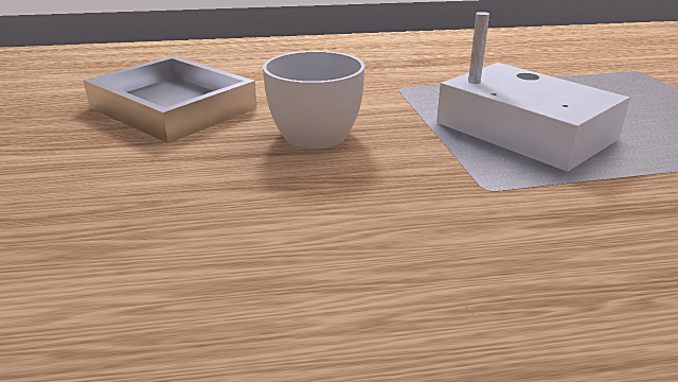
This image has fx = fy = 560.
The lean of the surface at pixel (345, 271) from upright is 90°.
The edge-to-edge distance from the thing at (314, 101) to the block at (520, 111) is 76 millimetres.
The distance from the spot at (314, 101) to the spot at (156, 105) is 150 millimetres.
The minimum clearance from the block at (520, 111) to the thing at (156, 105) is 181 millimetres.
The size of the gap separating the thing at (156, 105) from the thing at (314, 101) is 49 millimetres.
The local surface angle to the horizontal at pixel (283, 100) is 86°.
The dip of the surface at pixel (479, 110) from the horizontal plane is 90°.
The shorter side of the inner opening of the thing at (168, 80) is 93 millimetres.
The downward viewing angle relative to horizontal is 30°.
